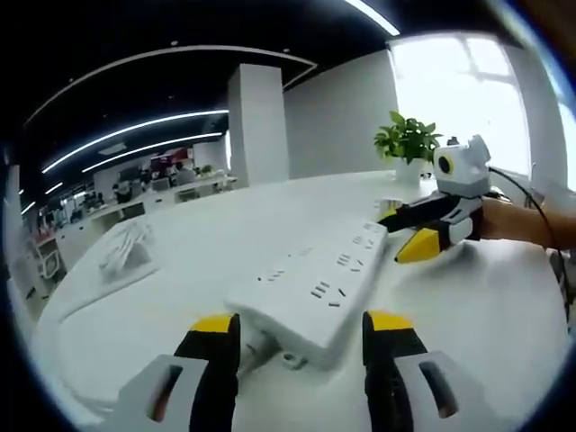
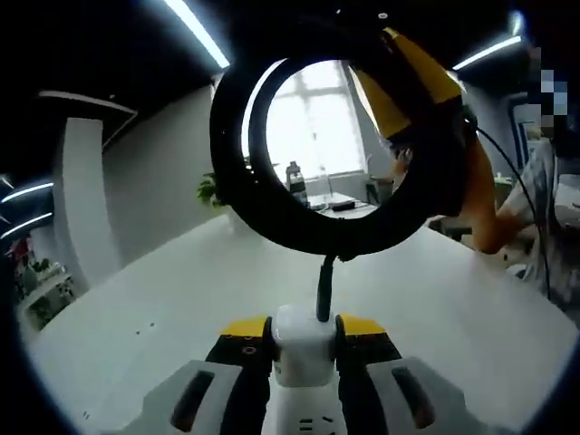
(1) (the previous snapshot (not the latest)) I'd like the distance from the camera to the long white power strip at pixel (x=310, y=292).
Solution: 0.124 meters
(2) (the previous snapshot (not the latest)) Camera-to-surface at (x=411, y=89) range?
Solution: 1.548 meters
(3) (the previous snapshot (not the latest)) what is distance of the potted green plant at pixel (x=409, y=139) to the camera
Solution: 0.701 meters
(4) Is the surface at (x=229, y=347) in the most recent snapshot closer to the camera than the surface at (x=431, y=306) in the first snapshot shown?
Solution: yes
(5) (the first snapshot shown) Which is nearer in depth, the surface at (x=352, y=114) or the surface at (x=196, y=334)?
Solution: the surface at (x=196, y=334)
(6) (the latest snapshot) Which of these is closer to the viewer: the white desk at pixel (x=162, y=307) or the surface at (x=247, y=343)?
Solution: the surface at (x=247, y=343)
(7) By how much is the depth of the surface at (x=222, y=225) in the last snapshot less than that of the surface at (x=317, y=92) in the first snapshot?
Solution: 1.621 meters
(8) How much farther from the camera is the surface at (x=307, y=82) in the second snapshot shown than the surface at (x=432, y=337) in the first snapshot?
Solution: 1.774 meters
